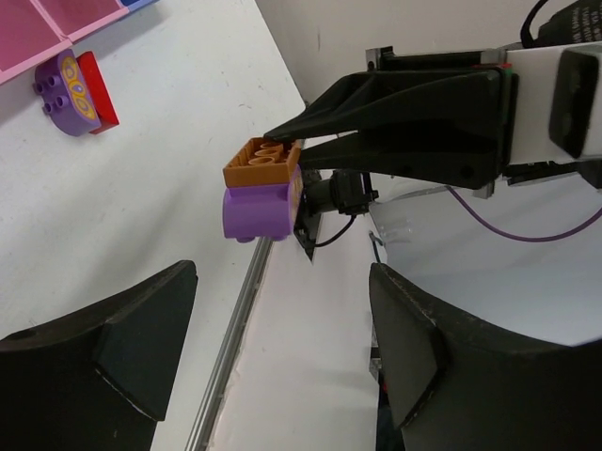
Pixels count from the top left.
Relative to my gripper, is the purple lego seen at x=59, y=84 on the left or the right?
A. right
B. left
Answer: B
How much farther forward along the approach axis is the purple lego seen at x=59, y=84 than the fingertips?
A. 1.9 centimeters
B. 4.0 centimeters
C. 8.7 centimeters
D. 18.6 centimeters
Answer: D
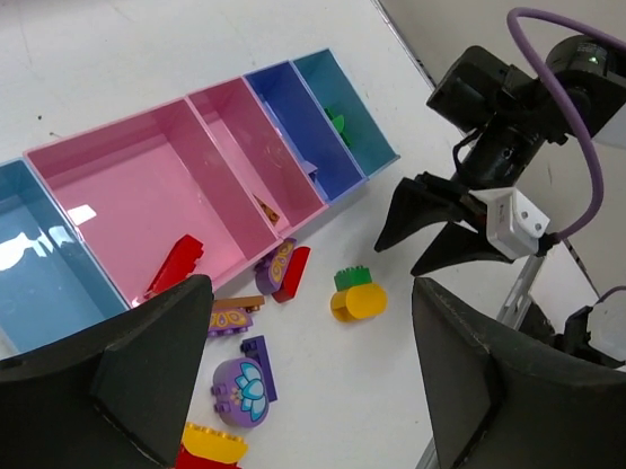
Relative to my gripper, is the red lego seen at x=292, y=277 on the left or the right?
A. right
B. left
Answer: B
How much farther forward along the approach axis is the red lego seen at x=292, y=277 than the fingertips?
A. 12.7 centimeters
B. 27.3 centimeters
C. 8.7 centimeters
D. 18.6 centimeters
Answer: D
